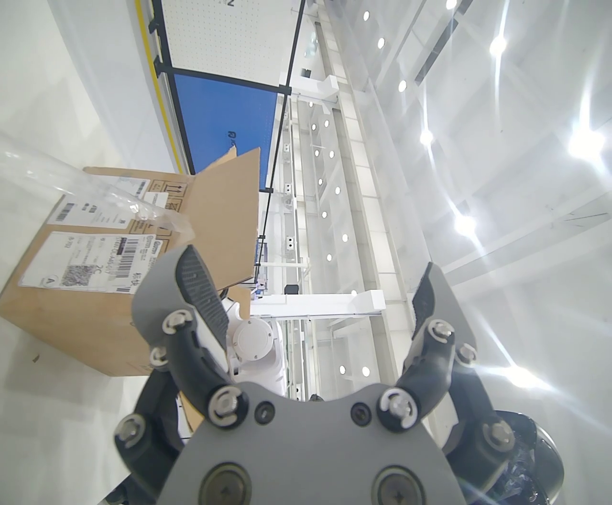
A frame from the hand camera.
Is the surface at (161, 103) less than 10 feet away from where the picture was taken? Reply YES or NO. YES
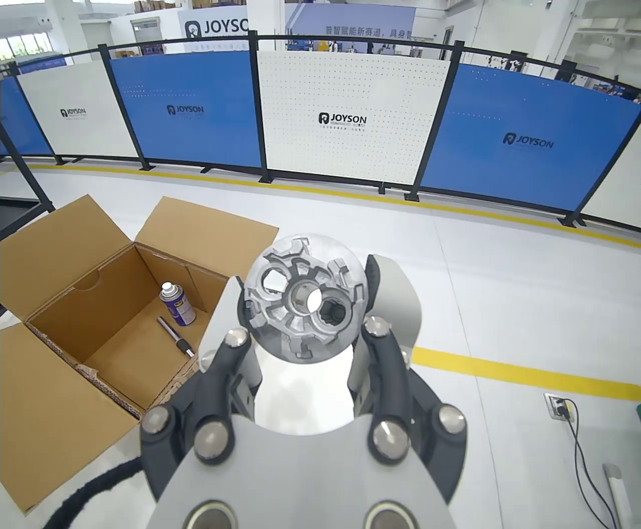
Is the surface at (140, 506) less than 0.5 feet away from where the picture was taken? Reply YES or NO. NO
